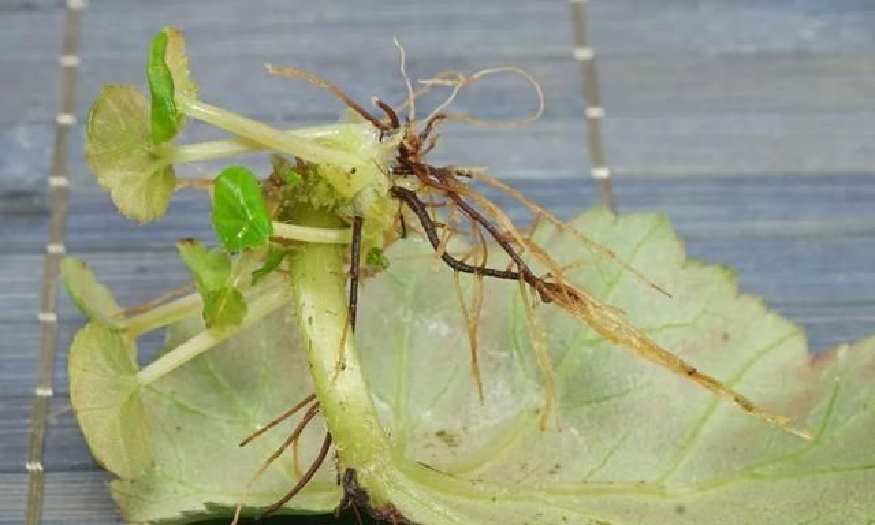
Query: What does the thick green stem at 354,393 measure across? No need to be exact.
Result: ~4 mm
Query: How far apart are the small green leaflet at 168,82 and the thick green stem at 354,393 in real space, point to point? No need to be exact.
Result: ~30 mm
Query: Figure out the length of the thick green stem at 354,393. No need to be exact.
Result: ~25 mm
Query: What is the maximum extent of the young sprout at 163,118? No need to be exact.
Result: ~25 mm
